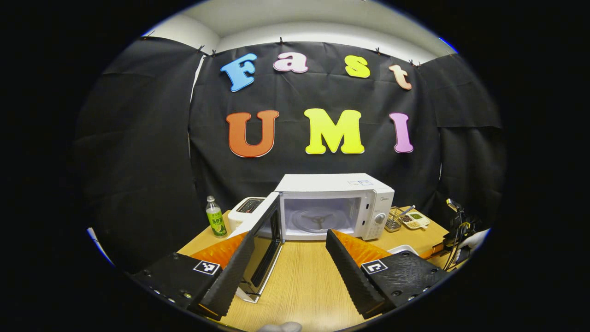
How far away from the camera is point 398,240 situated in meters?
0.41

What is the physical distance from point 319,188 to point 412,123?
2.797 feet

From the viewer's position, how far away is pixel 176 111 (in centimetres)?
55.0

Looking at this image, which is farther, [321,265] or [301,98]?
[301,98]

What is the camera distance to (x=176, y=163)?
60.0 cm

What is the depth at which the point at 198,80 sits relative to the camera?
62.6 centimetres

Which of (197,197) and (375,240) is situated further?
(197,197)

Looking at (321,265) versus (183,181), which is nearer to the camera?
(321,265)

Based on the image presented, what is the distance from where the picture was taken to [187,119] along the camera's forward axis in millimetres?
631

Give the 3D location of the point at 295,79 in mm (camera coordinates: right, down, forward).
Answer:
(10, -592, 723)

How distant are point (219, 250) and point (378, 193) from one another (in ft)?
1.46

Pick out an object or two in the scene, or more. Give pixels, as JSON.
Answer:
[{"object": "wooden table", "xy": [304, 281]}]

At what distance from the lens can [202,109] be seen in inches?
26.38

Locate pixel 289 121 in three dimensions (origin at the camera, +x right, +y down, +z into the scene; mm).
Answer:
(-23, -289, 759)

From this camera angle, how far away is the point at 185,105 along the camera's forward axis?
1.935 feet

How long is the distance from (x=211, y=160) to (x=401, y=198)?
1.21m

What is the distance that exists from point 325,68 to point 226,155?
840mm

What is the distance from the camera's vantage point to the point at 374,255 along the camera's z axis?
0.08 metres
